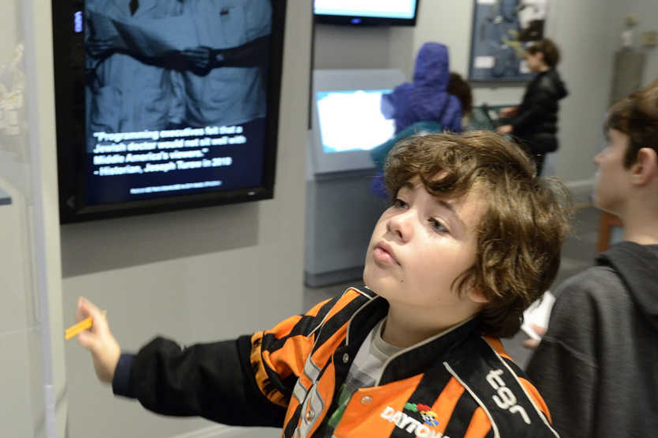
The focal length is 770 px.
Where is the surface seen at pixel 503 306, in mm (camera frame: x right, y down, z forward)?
(239, 119, 1047)

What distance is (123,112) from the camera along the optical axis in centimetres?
207

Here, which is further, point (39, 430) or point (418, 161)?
point (39, 430)

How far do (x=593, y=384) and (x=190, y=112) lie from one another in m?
1.38

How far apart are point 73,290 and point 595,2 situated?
640cm

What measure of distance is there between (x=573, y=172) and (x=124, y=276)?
5972 millimetres

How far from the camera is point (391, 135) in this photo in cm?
490

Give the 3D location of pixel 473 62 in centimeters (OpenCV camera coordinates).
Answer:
(119, -129, 631)

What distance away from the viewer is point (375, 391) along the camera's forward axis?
3.33ft

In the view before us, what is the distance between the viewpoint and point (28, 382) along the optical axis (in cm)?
121

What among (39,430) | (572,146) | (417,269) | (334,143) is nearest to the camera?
(417,269)

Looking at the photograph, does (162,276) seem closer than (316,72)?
Yes

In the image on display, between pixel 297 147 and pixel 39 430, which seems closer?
pixel 39 430

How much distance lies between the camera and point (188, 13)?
211 cm

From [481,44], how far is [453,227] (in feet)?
18.5

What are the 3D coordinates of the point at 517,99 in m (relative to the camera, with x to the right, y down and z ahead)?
(1.67, -1.06, 6.77)

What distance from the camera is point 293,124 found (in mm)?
2464

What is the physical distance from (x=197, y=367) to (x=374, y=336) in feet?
1.08

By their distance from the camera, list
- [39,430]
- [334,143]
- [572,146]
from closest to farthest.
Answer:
1. [39,430]
2. [334,143]
3. [572,146]

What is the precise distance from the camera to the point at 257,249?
251cm

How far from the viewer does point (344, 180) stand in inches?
188

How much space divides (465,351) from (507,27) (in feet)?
19.3

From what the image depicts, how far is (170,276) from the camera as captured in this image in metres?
2.36
